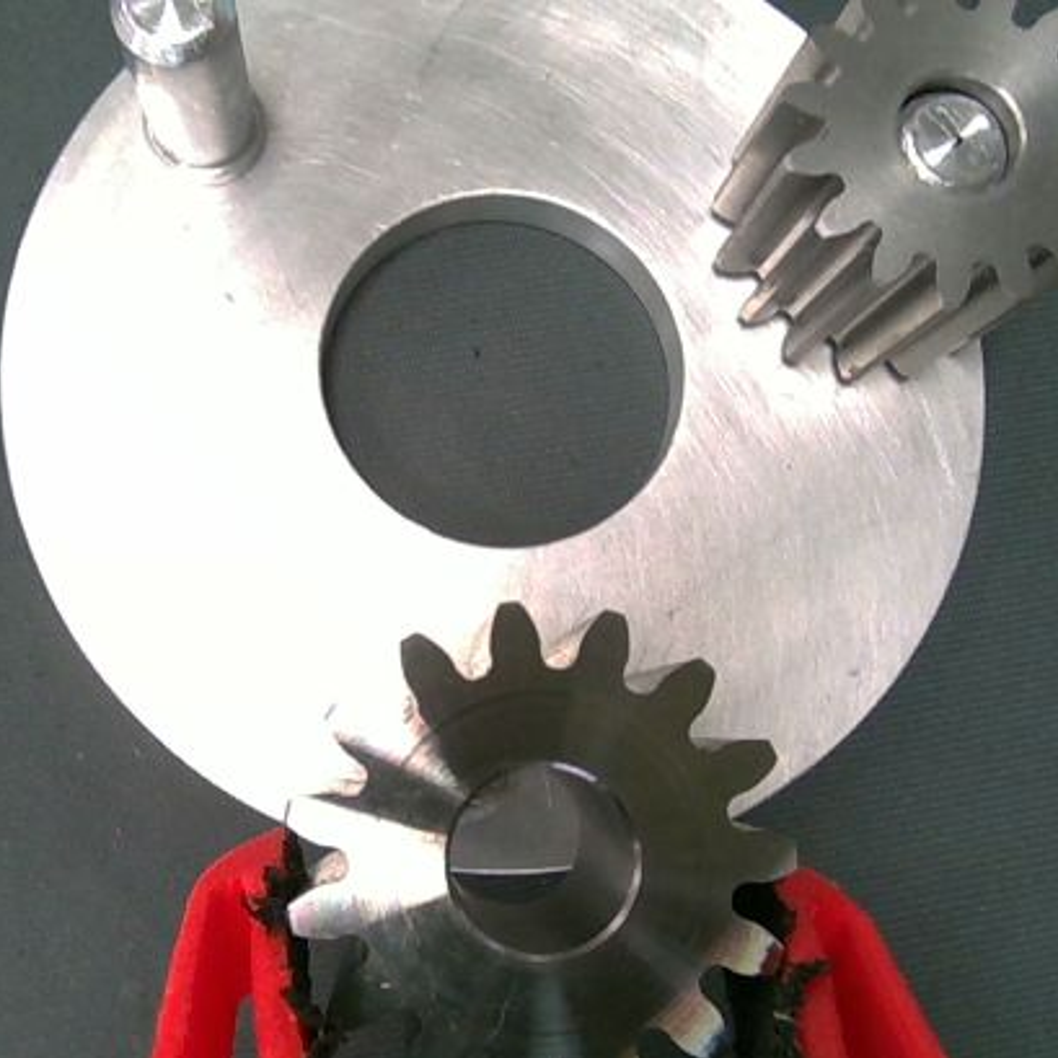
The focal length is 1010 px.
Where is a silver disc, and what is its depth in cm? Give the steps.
Pixel: (236, 583)
Endpoints: (6, 407), (981, 407)
Size in pixels = 981 − 6 = 975 px
Actual size ≈ 13.1 cm
Distance = focal length × actual size / size in pixels = 1010 × 13.1 / 975 = 13.6 cm
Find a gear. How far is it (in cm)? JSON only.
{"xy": [536, 981], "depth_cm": 7.9}
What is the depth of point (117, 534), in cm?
13.1
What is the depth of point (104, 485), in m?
0.132
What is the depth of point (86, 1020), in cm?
13.1
